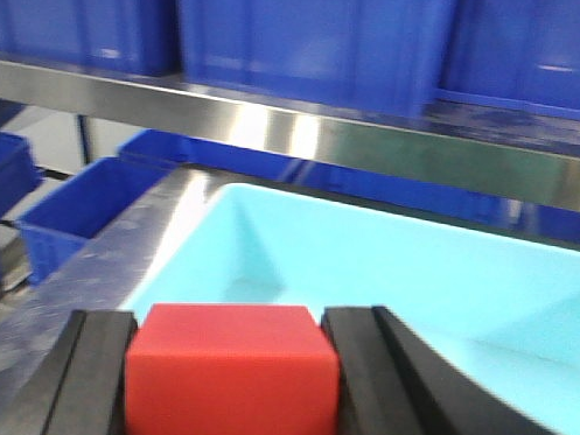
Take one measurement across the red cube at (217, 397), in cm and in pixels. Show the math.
Real size ≈ 3.4 cm
Opposite edges: (126, 397), (337, 397)
Size in pixels = 337 - 126 = 211 px
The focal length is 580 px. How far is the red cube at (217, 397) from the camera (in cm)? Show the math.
Distance = focal length * real size / size in pixels = 580 * 3.4 / 211 = 9.3 cm
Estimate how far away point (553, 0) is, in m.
0.651
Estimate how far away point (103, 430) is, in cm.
7.9
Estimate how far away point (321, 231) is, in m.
0.454
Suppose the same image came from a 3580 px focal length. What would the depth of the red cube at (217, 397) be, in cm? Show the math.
Distance = focal length * real size / size in pixels = 3580 * 3.4 / 211 = 57.7 cm
